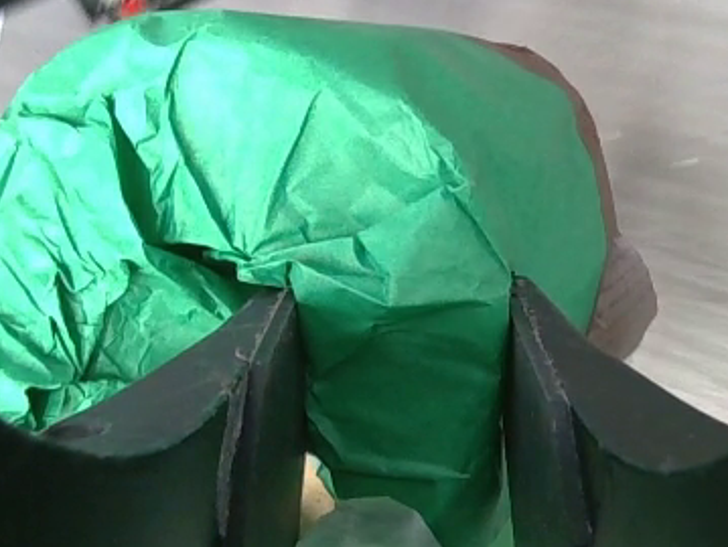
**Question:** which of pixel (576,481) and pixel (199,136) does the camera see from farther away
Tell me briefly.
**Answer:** The more distant is pixel (199,136).

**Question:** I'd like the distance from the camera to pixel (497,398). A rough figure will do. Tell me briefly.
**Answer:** It's roughly 124 mm from the lens.

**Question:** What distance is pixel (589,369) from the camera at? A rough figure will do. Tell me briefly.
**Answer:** I'd estimate 96 mm.

